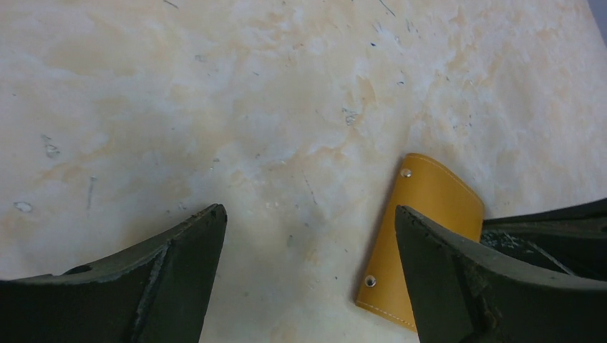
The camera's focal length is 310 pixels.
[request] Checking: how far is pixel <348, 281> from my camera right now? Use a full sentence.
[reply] The camera is separated from pixel <348, 281> by 0.182 meters.
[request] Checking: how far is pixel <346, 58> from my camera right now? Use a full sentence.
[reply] The camera is separated from pixel <346, 58> by 0.207 meters.
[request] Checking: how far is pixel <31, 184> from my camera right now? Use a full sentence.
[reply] The camera is separated from pixel <31, 184> by 0.123 meters.
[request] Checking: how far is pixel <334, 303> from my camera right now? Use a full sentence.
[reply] The camera is separated from pixel <334, 303> by 0.176 meters.
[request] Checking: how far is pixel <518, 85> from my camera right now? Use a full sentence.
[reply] The camera is separated from pixel <518, 85> by 0.301 meters.
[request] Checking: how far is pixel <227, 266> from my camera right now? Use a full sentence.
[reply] The camera is separated from pixel <227, 266> by 0.153 meters.
